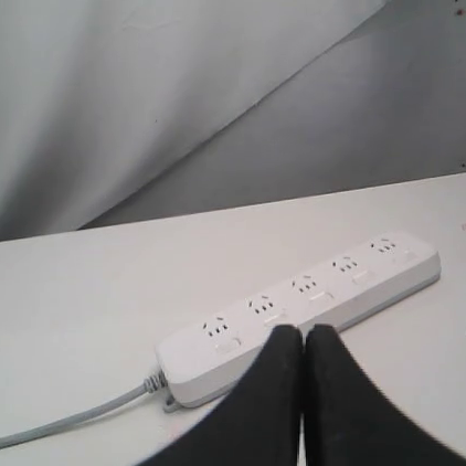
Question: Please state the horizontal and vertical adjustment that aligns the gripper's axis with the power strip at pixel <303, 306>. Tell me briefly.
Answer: Go 0.007 m to the right and 0.132 m down.

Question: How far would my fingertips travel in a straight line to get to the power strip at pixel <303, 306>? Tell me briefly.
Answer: 0.322 m from the fingertips.

